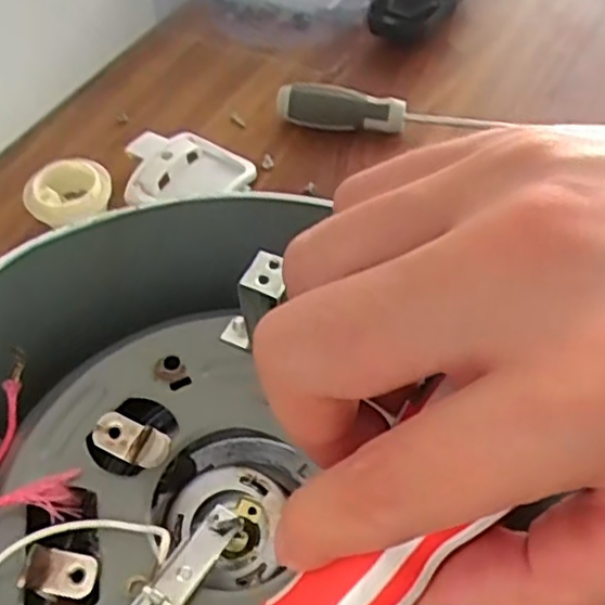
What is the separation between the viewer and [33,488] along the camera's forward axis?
0.209 meters

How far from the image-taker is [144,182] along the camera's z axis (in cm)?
48.8

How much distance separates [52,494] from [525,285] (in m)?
0.152

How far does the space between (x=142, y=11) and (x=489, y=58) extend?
30.1 centimetres

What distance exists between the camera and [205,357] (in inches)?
9.55

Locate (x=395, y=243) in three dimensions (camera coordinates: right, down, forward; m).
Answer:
(0.018, -0.011, 0.142)

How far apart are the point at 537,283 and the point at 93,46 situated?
0.608 m

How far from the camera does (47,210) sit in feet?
1.514

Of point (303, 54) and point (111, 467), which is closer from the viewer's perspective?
point (111, 467)

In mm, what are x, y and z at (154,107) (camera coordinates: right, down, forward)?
(-111, -145, 555)

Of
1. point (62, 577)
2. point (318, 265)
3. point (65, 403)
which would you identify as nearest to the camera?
point (318, 265)

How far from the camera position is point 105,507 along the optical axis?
0.696 ft

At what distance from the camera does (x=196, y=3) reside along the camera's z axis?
0.620 metres

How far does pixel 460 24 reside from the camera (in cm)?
65.2

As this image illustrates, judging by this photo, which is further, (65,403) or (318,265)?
(65,403)

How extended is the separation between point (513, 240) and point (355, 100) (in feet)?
1.346

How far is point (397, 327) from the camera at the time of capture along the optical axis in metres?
0.133

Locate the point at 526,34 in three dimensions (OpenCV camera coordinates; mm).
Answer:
(191, -229, 628)

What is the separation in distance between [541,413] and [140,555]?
5.18 inches

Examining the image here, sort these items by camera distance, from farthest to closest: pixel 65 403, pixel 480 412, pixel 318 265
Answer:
1. pixel 65 403
2. pixel 318 265
3. pixel 480 412

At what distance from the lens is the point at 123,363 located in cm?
23.8

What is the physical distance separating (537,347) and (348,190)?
2.51 inches

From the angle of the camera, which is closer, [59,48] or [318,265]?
[318,265]
